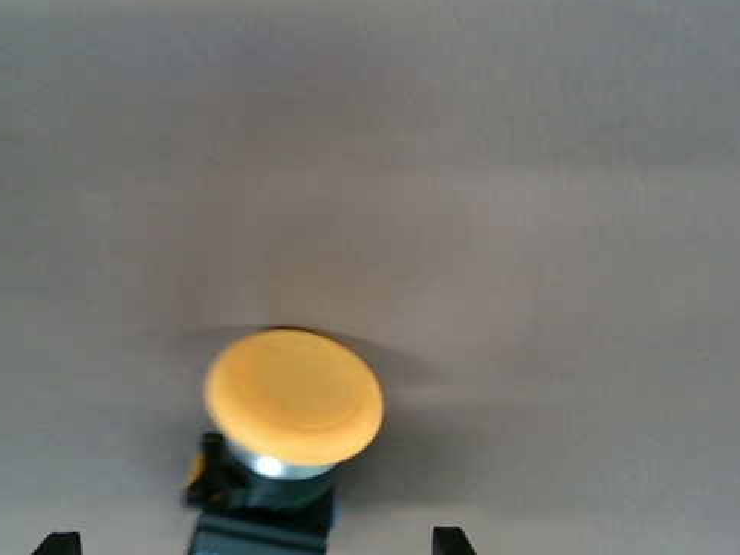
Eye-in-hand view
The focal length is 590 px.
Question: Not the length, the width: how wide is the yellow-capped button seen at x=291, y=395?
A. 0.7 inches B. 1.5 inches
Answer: B

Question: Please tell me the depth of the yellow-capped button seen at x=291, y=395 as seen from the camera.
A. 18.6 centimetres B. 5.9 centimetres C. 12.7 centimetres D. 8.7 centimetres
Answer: C

